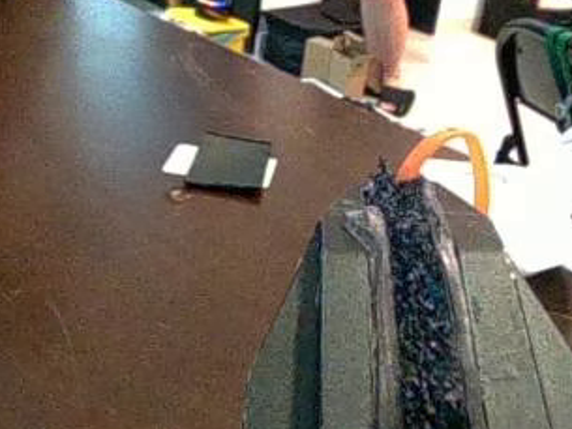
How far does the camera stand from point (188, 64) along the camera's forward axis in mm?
798

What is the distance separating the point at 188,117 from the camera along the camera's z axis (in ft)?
2.18

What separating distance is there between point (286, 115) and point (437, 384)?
629 millimetres

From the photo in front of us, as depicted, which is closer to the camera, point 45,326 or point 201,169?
point 45,326

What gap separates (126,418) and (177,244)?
0.490ft

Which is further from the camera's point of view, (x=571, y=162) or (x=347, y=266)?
(x=571, y=162)

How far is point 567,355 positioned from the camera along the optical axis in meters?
0.08

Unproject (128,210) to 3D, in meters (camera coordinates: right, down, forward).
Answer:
(-0.106, -0.004, 0.520)

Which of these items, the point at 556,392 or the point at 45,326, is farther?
the point at 45,326

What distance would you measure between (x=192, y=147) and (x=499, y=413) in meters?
0.56

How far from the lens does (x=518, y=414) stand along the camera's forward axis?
0.239 ft

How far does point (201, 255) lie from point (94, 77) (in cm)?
31.9

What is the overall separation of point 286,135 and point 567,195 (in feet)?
0.81

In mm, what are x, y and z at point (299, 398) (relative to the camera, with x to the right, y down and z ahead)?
(1, 17, 76)

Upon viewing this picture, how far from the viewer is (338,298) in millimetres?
84

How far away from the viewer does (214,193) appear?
0.56m

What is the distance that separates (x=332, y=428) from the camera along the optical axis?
7.1 centimetres

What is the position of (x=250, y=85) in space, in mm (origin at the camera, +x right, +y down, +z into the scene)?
(-36, -132, 760)

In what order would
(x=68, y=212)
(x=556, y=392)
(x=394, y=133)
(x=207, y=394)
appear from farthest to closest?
(x=394, y=133)
(x=68, y=212)
(x=207, y=394)
(x=556, y=392)

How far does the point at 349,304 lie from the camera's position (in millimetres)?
83

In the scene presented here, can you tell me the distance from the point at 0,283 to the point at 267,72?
0.44 metres

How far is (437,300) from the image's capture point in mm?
85

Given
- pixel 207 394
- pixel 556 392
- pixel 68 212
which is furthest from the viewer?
pixel 68 212
